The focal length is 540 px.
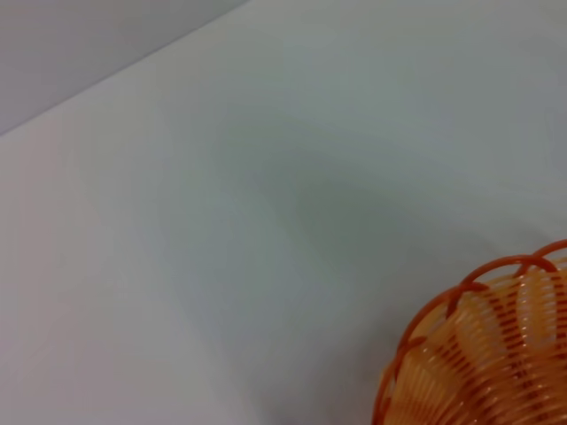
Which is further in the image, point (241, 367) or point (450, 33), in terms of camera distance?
point (450, 33)

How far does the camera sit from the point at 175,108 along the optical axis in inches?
14.04

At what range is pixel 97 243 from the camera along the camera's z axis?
32.5 cm

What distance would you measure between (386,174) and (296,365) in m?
0.12

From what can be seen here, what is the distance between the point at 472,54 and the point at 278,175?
0.15 m

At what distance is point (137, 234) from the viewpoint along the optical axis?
1.064 feet

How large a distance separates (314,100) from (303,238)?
0.10 meters

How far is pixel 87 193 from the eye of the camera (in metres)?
0.34

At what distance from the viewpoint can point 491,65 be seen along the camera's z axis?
35.2 cm

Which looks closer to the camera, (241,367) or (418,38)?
(241,367)

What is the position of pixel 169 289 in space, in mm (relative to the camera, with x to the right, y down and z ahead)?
(-61, 43, 306)

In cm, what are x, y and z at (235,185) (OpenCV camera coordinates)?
(-2.6, -1.8, 32.8)

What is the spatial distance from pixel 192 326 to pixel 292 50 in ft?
0.64

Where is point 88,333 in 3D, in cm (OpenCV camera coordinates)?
(-10.6, 6.6, 30.4)

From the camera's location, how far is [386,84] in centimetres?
34.7

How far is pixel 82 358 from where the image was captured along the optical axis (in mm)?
298

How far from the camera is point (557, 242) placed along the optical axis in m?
0.29

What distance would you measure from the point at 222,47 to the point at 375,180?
14.4cm

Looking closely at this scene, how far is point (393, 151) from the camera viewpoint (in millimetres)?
326

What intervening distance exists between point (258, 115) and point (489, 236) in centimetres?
15.7
